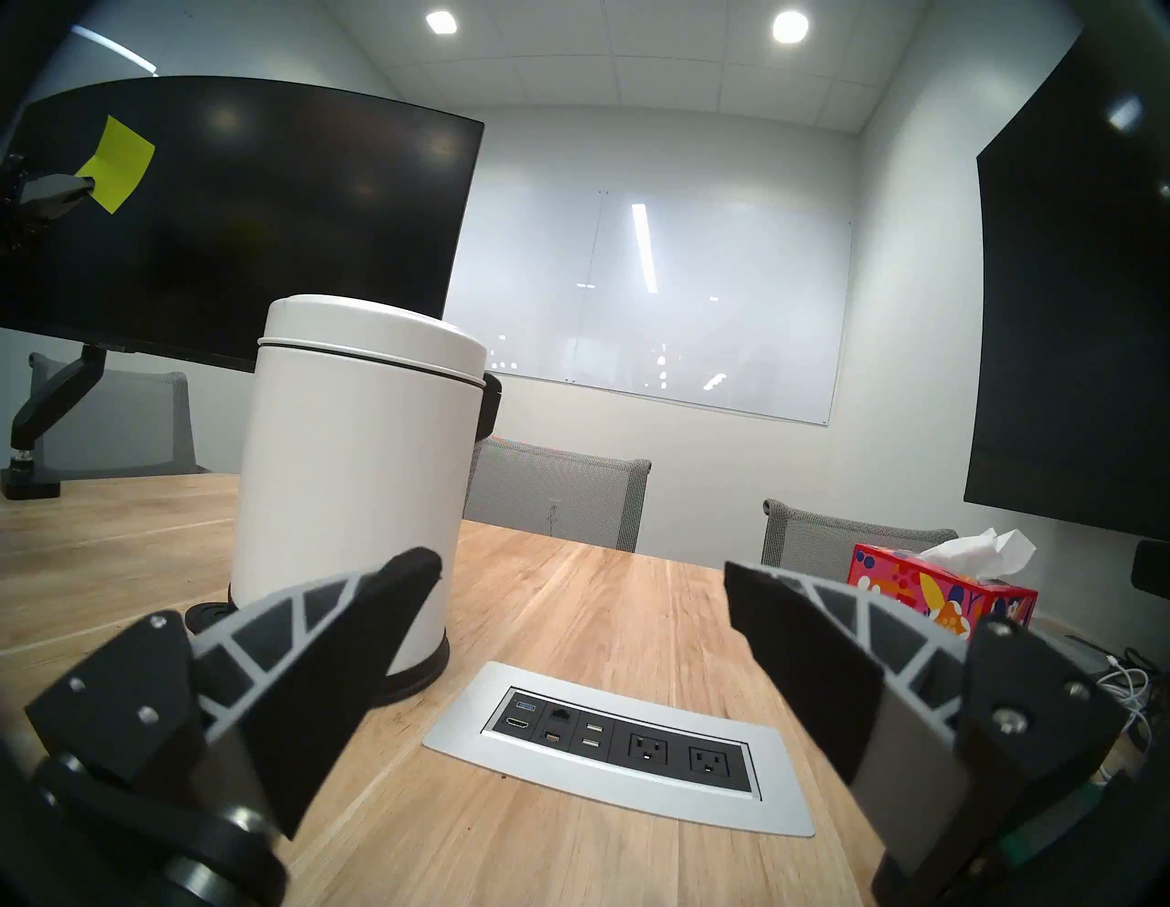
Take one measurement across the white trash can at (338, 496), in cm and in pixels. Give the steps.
Actual span ~ 15.4 cm
Edge pixels: (239, 483), (461, 514)
Span in the image = sqrt((461 - 239)**2 + (514 - 483)**2) = 224 px
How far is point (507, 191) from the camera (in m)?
2.742
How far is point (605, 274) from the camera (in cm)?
261.5
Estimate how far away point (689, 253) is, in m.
2.530
